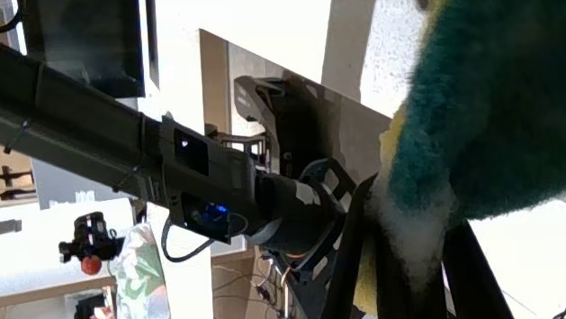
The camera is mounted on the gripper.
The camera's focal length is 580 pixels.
The range from the camera to the surface at (371,38) is 1.9 ft.
The surface at (170,27) and the surface at (290,217) differ in depth, and the closer of them is the surface at (290,217).
In this image, the depth of the surface at (197,63) is roughly 4.2 ft.
The surface at (28,36) is more remote from the camera than the surface at (130,138) by 2.7 ft.
